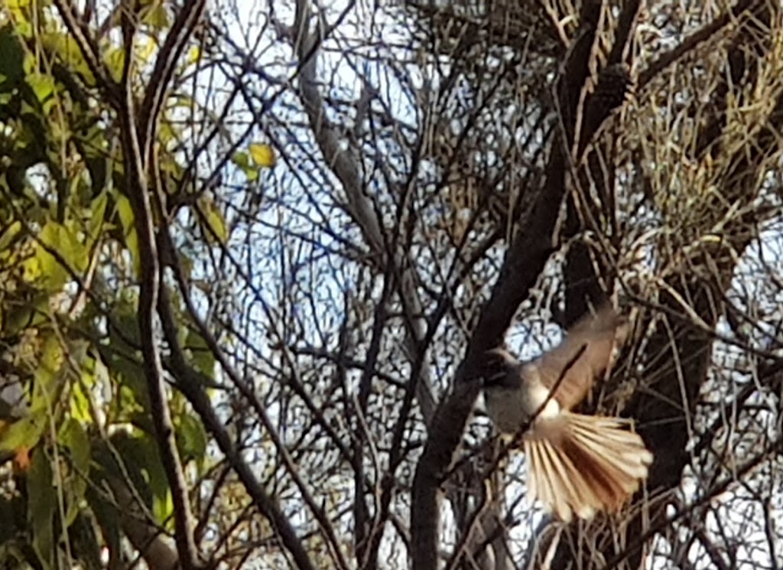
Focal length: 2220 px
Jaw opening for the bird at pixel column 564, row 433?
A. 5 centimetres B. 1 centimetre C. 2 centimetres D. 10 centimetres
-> D
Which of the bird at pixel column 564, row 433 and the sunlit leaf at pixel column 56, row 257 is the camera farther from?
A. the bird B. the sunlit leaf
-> A
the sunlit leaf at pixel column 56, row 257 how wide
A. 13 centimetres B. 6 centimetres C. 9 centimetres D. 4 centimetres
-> D
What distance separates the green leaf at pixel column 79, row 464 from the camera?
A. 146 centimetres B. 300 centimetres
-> A
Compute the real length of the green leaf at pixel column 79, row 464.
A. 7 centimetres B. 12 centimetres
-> A
